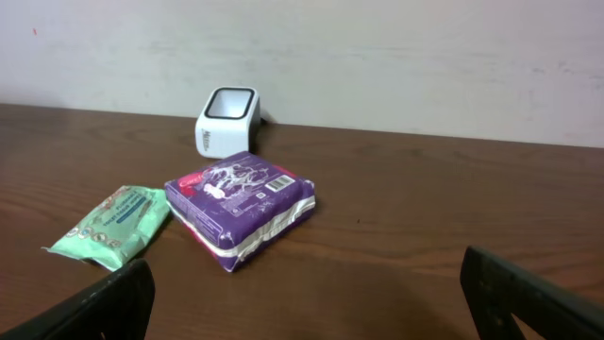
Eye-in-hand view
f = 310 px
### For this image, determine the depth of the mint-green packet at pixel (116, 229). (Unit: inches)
12 inches

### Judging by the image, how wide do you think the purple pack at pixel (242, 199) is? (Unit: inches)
5 inches

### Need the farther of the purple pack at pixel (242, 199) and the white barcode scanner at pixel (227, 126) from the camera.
The white barcode scanner

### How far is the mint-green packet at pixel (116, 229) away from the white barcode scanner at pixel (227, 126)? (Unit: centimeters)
22 centimeters

